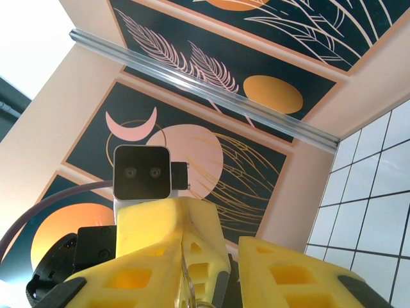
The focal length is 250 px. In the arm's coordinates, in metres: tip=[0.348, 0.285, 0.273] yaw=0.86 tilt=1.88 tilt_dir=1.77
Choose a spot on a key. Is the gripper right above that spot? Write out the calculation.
Key: pixel (186, 277)
Going straight down, the gripper lands at: (210, 250)
Error right in the picture ≈ -0.016 m
Error up in the picture ≈ 0.010 m (measured in the arm's xy plane; from this camera angle, the point appears below the landing spot)
Picture right, in the arm's axes = (cos(yaw), sin(yaw)) = (cos(0.86), sin(0.86)) = (0.652, 0.758)
Picture up, in the arm's axes = (-sin(yaw), cos(yaw)) = (-0.758, 0.652)
Move = error right · picture right + error up · picture up = -0.016 · (0.652, 0.758) + 0.010 · (-0.758, 0.652) = (-0.018, -0.006) m
Goal = tip + move = (0.348, 0.285) + (-0.018, -0.006) = (0.330, 0.279) m
Distance to move = √((-0.018)² + (-0.006)²) = 0.019 m
Lined up (within 0.02 m)? 0.019 < 0.02, so yes
